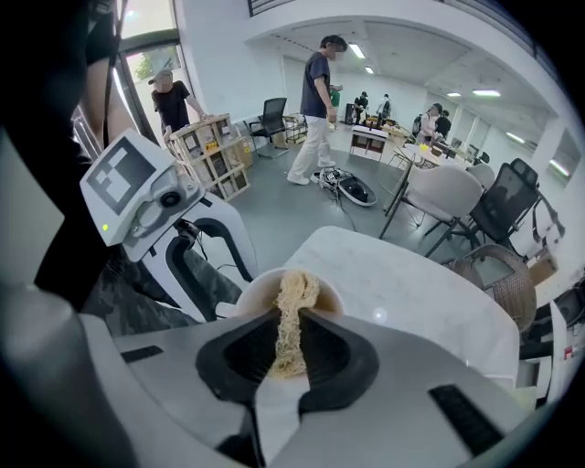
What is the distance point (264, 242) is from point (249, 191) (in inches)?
31.09

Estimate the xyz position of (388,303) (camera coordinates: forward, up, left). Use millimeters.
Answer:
(166, -94, -141)

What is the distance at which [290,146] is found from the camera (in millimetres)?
2418

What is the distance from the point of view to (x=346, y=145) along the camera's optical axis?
7.737 ft

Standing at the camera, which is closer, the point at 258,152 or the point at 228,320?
the point at 228,320

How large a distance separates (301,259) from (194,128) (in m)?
1.384

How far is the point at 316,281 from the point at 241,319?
0.068m

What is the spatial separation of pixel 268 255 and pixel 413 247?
1254 mm

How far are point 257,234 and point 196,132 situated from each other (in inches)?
41.63

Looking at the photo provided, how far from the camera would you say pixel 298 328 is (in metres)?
0.099

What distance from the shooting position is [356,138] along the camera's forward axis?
1898 mm

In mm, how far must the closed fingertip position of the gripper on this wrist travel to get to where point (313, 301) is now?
25

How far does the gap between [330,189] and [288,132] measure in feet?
7.726

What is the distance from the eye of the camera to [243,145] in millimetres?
1683

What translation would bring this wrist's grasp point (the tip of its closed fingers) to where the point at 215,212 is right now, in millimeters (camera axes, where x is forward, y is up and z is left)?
(20, 80, 70)

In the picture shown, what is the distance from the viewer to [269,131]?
5.672 ft

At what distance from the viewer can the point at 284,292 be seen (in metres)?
0.113

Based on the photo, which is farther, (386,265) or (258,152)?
(258,152)

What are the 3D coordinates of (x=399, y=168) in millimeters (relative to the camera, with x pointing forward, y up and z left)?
(1749, 1135, -1735)

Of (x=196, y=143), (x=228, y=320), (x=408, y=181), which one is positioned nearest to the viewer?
(x=228, y=320)

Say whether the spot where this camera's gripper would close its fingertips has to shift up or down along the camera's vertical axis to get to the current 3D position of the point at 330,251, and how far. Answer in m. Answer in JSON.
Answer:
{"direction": "up", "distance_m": 0.031}

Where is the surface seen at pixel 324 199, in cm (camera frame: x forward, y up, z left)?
(136.9, 40.4, -33.6)

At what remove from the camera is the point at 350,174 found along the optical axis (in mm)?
1401

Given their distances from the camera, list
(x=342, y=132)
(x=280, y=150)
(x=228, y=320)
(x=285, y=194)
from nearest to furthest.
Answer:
(x=228, y=320), (x=285, y=194), (x=280, y=150), (x=342, y=132)

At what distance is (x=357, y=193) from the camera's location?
1282 mm

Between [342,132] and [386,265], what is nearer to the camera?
[386,265]

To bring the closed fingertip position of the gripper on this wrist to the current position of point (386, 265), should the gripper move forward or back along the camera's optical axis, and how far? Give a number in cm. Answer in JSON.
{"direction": "forward", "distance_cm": 9.5}
